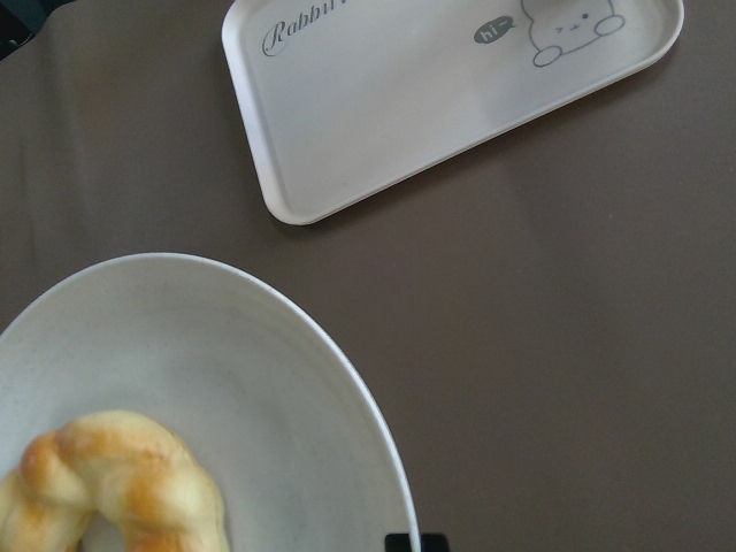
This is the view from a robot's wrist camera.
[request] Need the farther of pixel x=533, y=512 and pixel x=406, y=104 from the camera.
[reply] pixel x=406, y=104
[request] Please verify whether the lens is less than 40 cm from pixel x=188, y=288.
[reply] Yes.
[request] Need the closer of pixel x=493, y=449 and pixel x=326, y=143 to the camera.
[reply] pixel x=493, y=449
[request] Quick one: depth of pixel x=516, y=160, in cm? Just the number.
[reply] 35.6
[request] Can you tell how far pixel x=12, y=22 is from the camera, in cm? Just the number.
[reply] 60.8
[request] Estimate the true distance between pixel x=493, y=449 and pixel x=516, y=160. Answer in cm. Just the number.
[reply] 18.8
